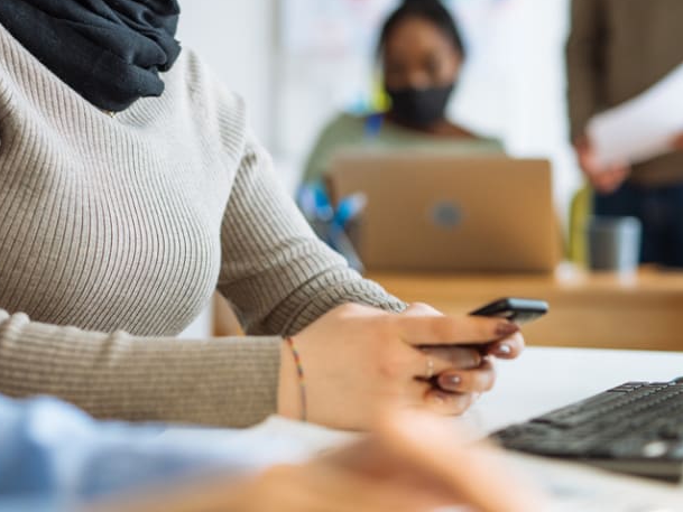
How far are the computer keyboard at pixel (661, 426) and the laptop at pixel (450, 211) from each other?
It's about 5.3 feet.
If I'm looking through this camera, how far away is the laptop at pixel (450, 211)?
About 10.1 feet from the camera.
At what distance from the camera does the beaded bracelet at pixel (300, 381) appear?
Its depth is about 5.1 feet.
